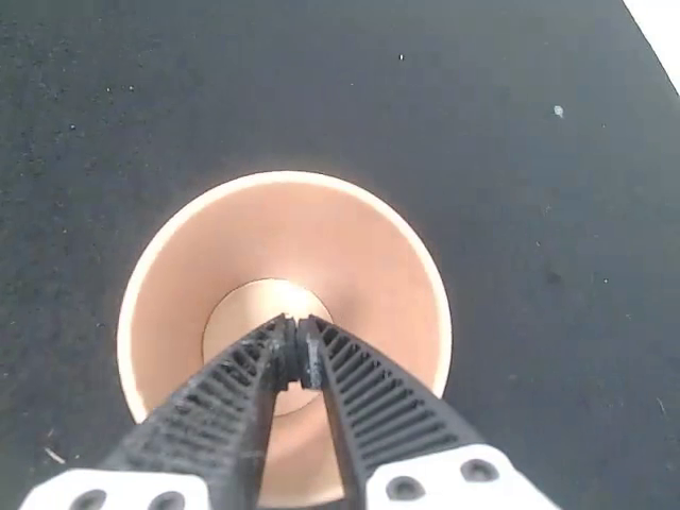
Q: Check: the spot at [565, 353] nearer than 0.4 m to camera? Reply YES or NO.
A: YES
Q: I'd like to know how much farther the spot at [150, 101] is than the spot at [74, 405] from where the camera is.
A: 0.051 m
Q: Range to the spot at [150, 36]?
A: 0.248 m
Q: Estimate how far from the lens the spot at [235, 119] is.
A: 0.246 m
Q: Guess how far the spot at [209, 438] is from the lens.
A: 0.086 m
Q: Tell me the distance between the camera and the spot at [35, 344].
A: 0.188 m
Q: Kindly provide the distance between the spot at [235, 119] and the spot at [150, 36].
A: 0.061 m
